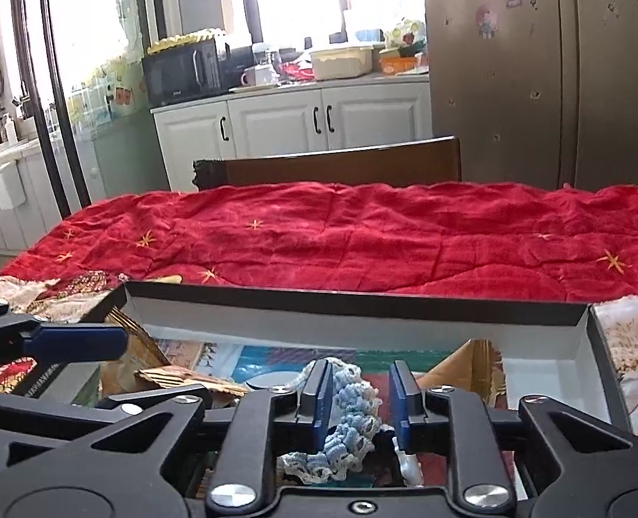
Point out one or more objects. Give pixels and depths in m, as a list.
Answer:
- red bedspread (394, 237): 0.382 m

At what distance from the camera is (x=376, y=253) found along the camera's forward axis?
14.45 inches

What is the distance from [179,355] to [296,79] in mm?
1730

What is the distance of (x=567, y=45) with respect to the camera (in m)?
0.96

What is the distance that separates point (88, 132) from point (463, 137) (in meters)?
1.63

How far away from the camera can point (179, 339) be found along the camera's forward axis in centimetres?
28.7

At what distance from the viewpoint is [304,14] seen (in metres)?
1.96

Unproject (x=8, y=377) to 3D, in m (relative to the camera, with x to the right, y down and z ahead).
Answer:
(-0.261, 0.095, 0.281)

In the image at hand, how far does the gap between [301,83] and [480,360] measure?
176.6 centimetres

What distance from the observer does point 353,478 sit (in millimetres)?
165

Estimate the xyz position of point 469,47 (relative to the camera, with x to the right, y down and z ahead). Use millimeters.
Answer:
(414, -609, 1073)

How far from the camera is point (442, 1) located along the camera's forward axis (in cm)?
103.4

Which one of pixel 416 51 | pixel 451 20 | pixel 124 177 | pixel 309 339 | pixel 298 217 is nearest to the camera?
pixel 309 339

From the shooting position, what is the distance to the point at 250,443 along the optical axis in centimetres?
7.1

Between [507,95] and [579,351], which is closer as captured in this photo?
[579,351]

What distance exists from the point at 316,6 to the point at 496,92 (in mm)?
1252

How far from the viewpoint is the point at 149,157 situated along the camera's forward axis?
215.8cm

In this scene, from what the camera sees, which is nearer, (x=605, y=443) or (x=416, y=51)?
(x=605, y=443)
